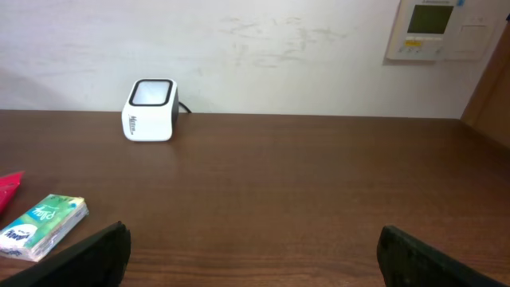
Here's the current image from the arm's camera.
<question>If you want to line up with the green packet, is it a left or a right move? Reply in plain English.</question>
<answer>For the green packet, it's left.</answer>
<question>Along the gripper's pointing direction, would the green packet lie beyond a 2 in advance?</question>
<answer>Yes</answer>
